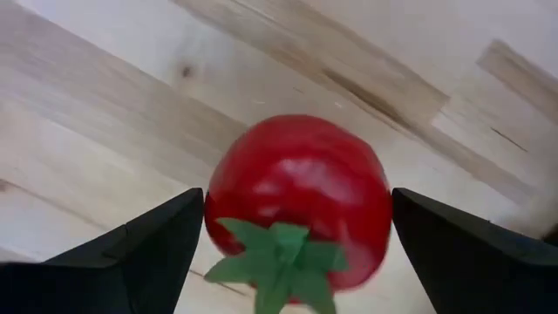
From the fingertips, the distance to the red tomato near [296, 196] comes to 2.6 centimetres.
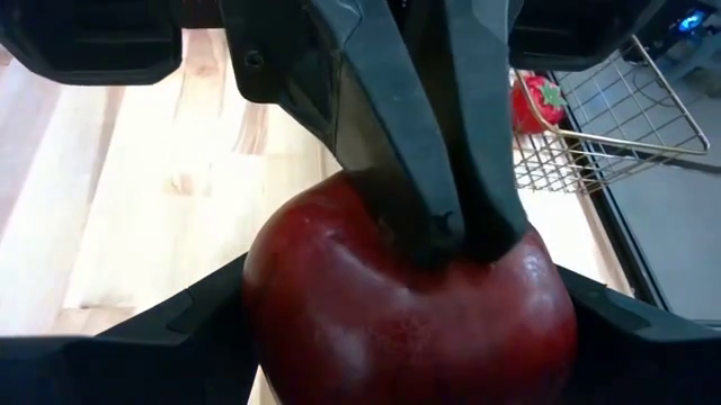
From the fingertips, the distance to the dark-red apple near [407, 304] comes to 4.9 centimetres.
